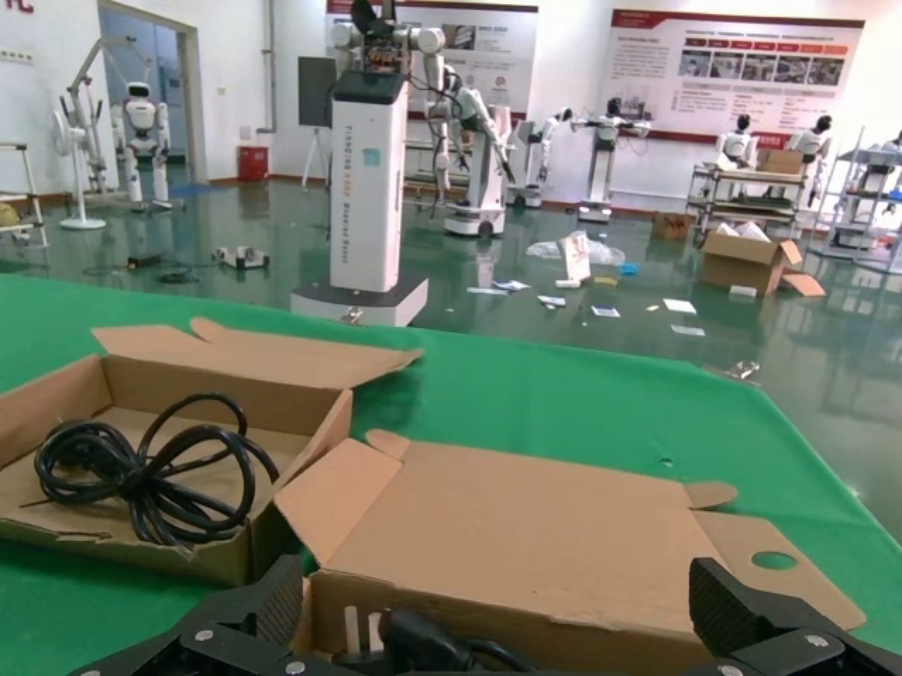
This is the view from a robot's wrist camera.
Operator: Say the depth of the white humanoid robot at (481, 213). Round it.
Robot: approx. 513 centimetres
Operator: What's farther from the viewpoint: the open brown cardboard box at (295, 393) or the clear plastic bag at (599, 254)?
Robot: the clear plastic bag
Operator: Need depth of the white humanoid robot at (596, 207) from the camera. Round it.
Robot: approx. 651 centimetres
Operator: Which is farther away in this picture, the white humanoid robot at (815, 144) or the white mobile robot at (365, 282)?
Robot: the white humanoid robot
